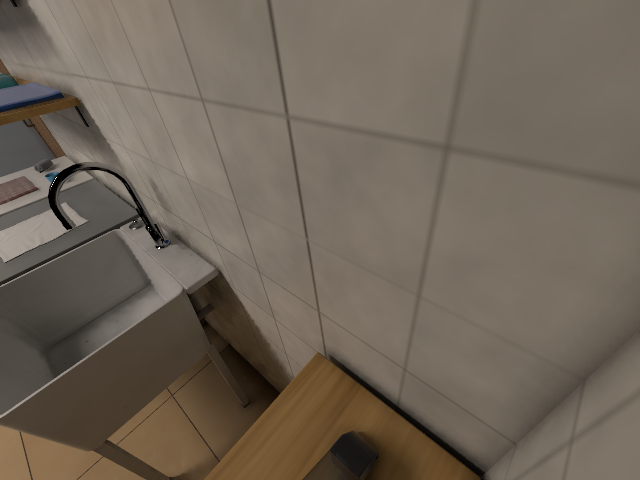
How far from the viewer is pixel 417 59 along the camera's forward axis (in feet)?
0.751

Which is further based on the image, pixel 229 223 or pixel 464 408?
pixel 229 223

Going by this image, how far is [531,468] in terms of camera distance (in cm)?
31.1

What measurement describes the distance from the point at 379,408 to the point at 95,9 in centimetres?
94.7

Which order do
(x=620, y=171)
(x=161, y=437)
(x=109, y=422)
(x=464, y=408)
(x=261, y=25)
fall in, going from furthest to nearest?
(x=161, y=437)
(x=109, y=422)
(x=464, y=408)
(x=261, y=25)
(x=620, y=171)

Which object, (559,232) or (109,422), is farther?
(109,422)

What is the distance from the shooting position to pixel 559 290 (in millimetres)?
253

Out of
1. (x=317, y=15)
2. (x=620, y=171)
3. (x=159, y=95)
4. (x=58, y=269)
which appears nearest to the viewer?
(x=620, y=171)

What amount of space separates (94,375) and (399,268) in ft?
2.875

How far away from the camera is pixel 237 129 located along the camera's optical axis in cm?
44.9

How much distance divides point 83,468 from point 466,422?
170.0 cm

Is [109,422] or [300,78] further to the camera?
[109,422]

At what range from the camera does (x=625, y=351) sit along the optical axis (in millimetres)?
233

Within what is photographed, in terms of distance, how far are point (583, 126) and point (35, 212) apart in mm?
1942

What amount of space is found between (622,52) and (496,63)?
62mm

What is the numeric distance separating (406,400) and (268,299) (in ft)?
1.350

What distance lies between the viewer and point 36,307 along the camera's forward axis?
42.45 inches

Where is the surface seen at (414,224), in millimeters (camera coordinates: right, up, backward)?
(104, 17, -319)

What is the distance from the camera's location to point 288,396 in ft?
2.051

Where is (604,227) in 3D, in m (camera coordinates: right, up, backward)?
(0.202, 0.009, -0.207)

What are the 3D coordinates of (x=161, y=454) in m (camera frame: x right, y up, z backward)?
(-0.715, -0.967, -1.313)

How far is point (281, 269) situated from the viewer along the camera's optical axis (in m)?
0.626

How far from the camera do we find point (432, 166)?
0.882 feet
